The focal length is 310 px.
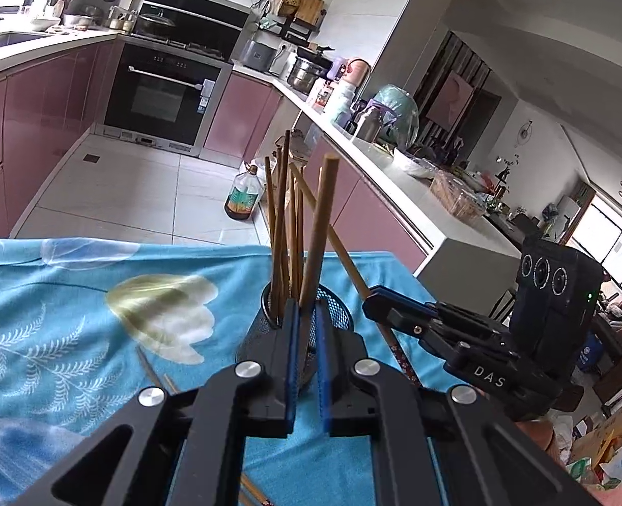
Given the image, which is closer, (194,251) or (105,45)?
(194,251)

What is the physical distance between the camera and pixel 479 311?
1051 mm

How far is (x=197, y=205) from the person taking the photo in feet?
5.935

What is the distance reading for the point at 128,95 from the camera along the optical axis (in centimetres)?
175.4

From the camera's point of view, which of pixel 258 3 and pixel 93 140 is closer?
pixel 93 140

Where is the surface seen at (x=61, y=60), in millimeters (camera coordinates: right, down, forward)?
(-1085, -801, 828)

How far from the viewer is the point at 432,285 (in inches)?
31.70

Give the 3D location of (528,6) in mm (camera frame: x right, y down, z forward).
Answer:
(1794, -1920, 1441)

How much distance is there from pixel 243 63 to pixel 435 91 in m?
2.393

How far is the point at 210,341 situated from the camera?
312 mm

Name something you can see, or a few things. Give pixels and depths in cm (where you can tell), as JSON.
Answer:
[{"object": "oil bottle", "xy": [244, 196], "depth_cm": 180.4}, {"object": "brown chopstick", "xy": [320, 224]}, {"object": "black mesh holder", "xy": [336, 306]}, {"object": "cloth", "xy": [48, 306], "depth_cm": 22.8}]

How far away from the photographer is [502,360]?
0.495 feet

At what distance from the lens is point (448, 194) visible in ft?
3.096

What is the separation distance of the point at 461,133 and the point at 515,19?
2.081 m

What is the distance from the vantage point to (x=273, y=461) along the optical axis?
23.6 centimetres

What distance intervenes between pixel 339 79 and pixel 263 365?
1964 millimetres

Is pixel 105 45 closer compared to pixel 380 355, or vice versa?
pixel 380 355

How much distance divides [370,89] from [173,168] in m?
1.424
